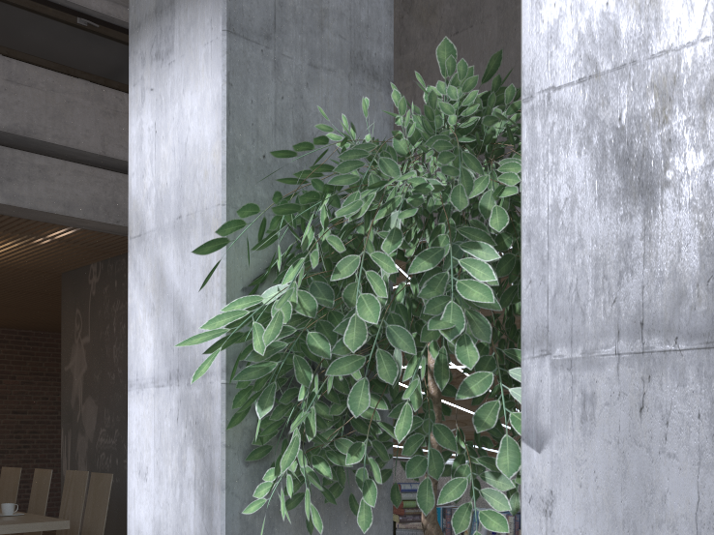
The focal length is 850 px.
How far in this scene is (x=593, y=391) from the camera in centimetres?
110

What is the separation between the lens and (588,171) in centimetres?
116

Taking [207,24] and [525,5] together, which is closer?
[525,5]

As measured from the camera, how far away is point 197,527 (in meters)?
1.73

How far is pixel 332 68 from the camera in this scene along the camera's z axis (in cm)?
206

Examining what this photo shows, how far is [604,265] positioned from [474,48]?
5084 mm

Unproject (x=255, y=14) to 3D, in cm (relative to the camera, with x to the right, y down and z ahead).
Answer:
(-21, -53, 193)

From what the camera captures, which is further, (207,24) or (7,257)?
(7,257)

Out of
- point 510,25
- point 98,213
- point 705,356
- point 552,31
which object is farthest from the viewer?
point 98,213

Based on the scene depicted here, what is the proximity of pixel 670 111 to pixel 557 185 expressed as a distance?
6.8 inches

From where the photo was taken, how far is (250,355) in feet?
4.77

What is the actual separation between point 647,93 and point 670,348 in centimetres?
32

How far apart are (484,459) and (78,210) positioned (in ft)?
20.8

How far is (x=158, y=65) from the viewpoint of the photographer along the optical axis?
6.74ft

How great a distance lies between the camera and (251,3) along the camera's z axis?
6.31 ft

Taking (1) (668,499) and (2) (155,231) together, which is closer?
(1) (668,499)

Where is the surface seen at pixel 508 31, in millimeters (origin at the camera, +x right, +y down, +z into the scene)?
(968, -1478, 5787)

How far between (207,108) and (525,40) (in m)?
0.82

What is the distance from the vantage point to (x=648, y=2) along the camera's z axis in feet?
3.73

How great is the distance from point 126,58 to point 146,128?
6.13m

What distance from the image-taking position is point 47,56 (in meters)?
7.33

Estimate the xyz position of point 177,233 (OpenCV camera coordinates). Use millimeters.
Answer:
(-395, -71, 1916)

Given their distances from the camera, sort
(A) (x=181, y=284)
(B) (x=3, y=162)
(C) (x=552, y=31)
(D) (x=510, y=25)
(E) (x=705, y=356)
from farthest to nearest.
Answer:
1. (B) (x=3, y=162)
2. (D) (x=510, y=25)
3. (A) (x=181, y=284)
4. (C) (x=552, y=31)
5. (E) (x=705, y=356)
